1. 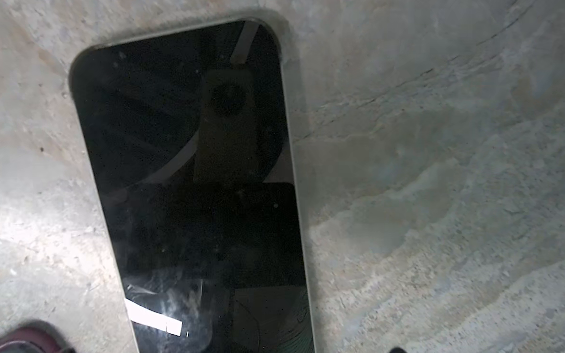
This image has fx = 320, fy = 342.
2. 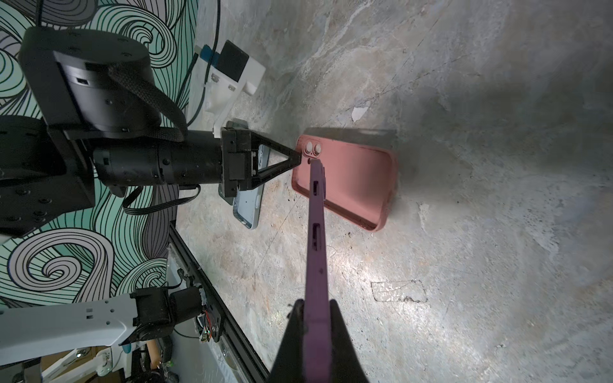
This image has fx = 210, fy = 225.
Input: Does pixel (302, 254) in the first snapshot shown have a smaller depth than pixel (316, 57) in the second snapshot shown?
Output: Yep
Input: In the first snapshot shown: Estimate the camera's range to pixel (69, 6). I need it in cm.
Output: 9.7 cm
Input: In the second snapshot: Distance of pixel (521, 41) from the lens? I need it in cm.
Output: 15.3 cm
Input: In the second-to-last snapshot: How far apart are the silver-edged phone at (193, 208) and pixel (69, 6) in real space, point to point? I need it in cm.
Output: 7.6 cm
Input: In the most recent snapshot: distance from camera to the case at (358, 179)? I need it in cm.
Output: 23.4 cm
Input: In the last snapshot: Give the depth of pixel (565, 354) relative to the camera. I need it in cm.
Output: 13.9 cm
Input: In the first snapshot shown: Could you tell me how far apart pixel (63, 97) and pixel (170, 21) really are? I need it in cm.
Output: 4.5 cm
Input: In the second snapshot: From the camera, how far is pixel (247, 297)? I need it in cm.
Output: 39.3 cm
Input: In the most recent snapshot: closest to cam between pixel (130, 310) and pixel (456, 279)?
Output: Pixel (456, 279)
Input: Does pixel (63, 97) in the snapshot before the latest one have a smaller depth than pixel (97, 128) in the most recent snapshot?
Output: Yep
